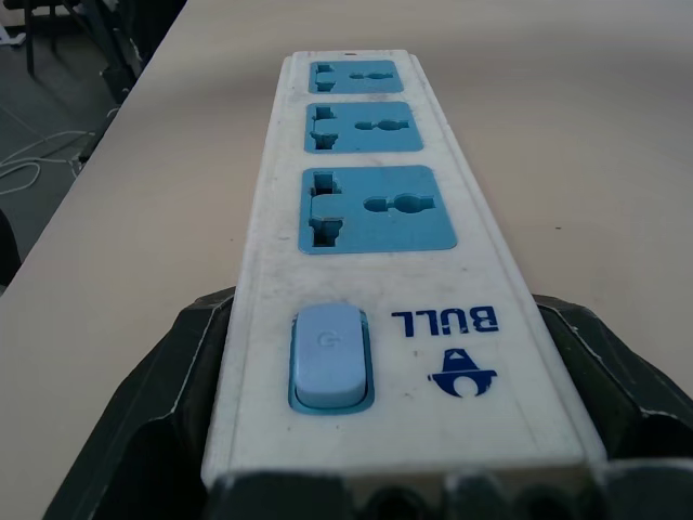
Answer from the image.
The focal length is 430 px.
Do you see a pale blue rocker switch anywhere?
yes
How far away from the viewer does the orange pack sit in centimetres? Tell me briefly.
I can't tell, because I don't see any orange pack.
